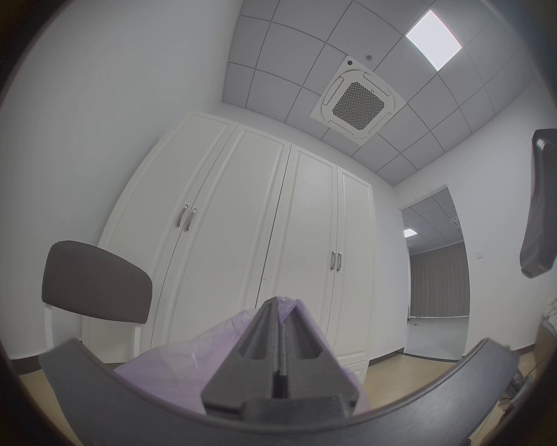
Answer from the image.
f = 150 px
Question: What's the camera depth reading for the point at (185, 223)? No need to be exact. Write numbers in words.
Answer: Six hundred one millimetres.

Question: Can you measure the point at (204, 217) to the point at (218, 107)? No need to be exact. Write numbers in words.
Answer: One thousand nine hundred sixty-one millimetres.

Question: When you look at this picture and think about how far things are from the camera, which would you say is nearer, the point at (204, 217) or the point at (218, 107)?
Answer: The point at (204, 217).

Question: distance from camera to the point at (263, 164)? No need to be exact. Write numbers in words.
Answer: Eight hundred fifty-two millimetres.

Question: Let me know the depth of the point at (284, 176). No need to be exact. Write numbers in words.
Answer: Eight hundred seventy-five millimetres.

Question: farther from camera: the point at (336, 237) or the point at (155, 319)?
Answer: The point at (336, 237).

